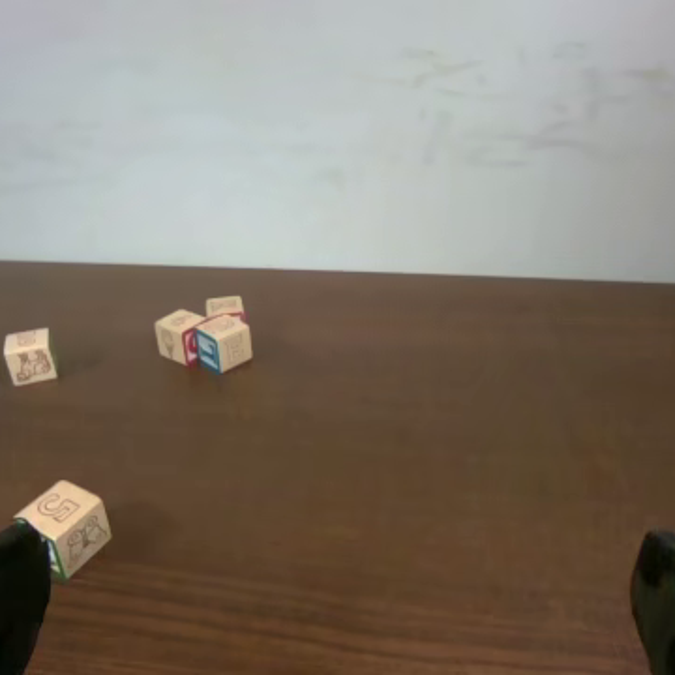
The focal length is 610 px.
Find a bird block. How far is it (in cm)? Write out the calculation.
Location: (66, 514)
Edge pixels: (43, 494), (91, 556)
Span in pixels = √((91 - 43)² + (556 - 494)²) = 78 px
Physical span ≈ 4.0 cm
Depth = focal length × physical span / span in pixels = 610 × 4.0 / 78 = 31.3 cm
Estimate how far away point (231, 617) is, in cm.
27.8
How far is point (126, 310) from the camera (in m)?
0.558
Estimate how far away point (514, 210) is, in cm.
58.1
